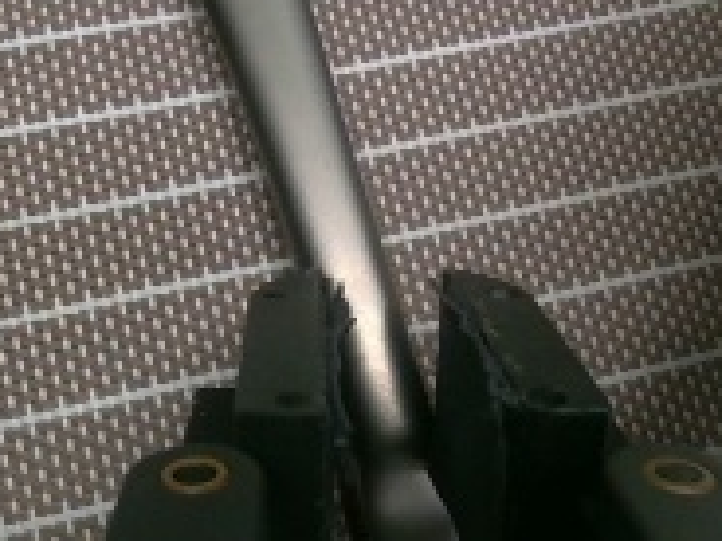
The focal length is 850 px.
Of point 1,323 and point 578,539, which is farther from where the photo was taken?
point 1,323

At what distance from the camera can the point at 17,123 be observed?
0.114 m

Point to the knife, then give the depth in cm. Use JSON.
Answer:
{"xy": [327, 217], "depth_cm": 10.5}

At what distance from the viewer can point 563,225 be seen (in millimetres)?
123

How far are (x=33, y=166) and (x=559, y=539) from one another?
0.268ft

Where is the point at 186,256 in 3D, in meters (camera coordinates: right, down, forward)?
(-0.023, -0.002, 0.113)

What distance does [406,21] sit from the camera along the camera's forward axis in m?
0.128

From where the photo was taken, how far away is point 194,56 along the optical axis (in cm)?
12.1

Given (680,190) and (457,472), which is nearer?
(457,472)

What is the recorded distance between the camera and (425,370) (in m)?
0.103

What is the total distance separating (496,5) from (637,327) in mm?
51

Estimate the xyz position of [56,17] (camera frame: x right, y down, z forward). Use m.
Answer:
(-0.043, -0.036, 0.120)

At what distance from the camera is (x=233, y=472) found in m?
0.067

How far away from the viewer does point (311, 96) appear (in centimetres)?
11.8

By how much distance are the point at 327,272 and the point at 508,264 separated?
30mm

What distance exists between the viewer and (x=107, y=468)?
10.4cm

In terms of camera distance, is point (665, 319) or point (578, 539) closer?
point (578, 539)

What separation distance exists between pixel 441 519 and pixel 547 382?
1.14 inches
